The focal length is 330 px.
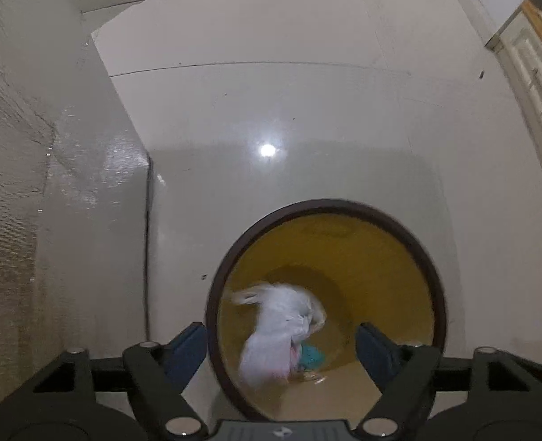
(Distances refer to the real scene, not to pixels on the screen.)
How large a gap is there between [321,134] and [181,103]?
295 millimetres

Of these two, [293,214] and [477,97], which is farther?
[477,97]

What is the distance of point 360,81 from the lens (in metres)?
0.709

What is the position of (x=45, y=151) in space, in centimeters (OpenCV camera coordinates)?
(-17.1, -5.6, 20.7)

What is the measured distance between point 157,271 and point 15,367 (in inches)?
15.97

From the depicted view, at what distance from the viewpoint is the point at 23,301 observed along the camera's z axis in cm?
17.2

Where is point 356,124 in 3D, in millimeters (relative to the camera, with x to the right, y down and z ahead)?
(178, -204, 671)

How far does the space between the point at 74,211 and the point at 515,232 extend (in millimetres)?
854

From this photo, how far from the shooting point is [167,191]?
0.595 metres

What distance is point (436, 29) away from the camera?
2.674 feet

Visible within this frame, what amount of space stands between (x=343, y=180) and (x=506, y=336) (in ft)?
1.663

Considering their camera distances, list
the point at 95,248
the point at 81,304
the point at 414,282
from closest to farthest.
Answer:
the point at 81,304
the point at 95,248
the point at 414,282

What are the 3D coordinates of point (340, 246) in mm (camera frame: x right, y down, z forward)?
(90, 33, 424)

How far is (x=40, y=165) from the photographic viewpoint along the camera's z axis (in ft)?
0.664

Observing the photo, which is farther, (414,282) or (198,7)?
(198,7)

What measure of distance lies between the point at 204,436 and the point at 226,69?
29.13 inches

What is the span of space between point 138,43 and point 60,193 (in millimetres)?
635

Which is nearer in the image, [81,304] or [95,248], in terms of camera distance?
[81,304]

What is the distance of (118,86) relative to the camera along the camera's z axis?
653mm

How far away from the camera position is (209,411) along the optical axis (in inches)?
19.44

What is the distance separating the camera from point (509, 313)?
588mm

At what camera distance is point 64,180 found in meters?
0.244

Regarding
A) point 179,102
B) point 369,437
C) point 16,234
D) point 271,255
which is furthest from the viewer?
point 179,102
